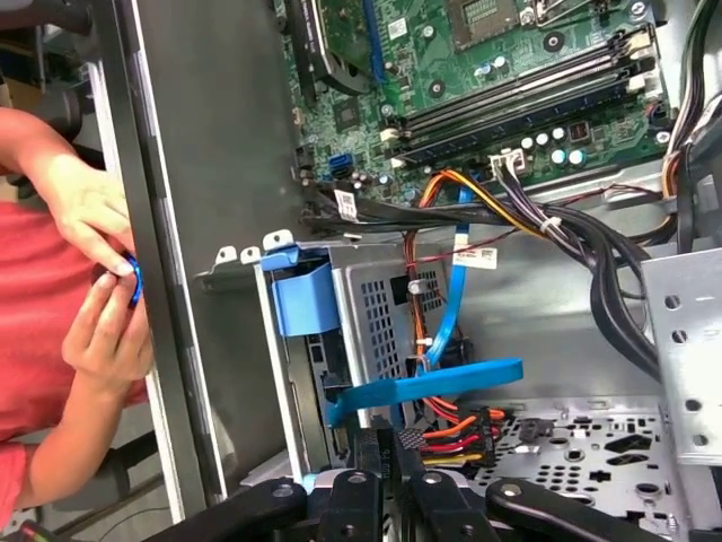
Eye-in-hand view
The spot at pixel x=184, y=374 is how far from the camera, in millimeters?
about 223 mm
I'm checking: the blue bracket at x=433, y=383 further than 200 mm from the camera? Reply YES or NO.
NO
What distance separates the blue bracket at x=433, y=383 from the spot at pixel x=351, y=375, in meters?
about 0.059 m
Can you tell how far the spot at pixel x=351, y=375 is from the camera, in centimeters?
about 20.6 cm
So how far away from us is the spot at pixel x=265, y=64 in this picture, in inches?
about 13.6 in
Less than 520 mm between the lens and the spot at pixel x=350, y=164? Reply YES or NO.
YES
